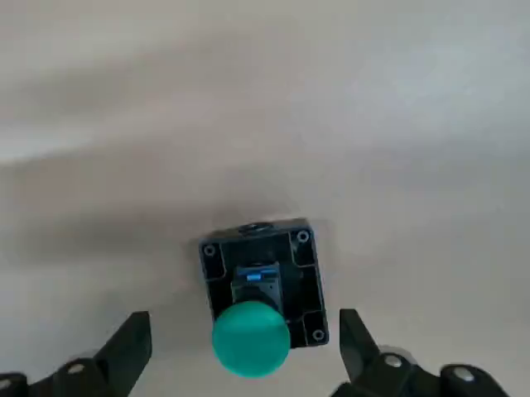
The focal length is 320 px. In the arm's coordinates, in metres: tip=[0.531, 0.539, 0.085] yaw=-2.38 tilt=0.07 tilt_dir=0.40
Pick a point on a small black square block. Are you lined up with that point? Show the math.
Small black square block: at (264, 278)
Going straight down, the gripper lands at: (251, 301)
Offset right in the picture ≈ 0.005 m
Offset up in the picture ≈ 0.004 m
Picture right, in the arm's axes = (cos(yaw), sin(yaw)) = (cos(-2.38), sin(-2.38)) = (-0.724, -0.690)
Picture up, in the arm's axes = (-sin(yaw), cos(yaw)) = (0.690, -0.724)
Move = offset right * picture right + offset up * picture up = 0.005 * (-0.724, -0.690) + 0.004 * (0.690, -0.724) = (-0.001, -0.006) m
Target = tip + move = (0.531, 0.539) + (-0.001, -0.006) = (0.530, 0.533) m
Length of the move = sqrt((-0.001)^2 + (-0.006)^2) = 0.006 m
Lined up (within 0.02 m)? 0.006 < 0.02, so yes
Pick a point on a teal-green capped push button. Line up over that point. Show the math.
Teal-green capped push button: at (251, 337)
Going straight down, the gripper lands at: (251, 301)
Offset right in the picture ≈ 0.001 m
Offset up in the picture ≈ -0.016 m
Picture right, in the arm's axes = (cos(yaw), sin(yaw)) = (cos(-2.38), sin(-2.38)) = (-0.724, -0.690)
Picture up, in the arm's axes = (-sin(yaw), cos(yaw)) = (0.690, -0.724)
Move = offset right * picture right + offset up * picture up = 0.001 * (-0.724, -0.690) + (-0.016) * (0.690, -0.724) = (-0.012, 0.011) m
Target = tip + move = (0.531, 0.539) + (-0.012, 0.011) = (0.519, 0.550) m
Length of the move = sqrt((-0.012)^2 + 0.011^2) = 0.016 m
Already lined up (within 0.02 m)? 0.016 < 0.02, so yes
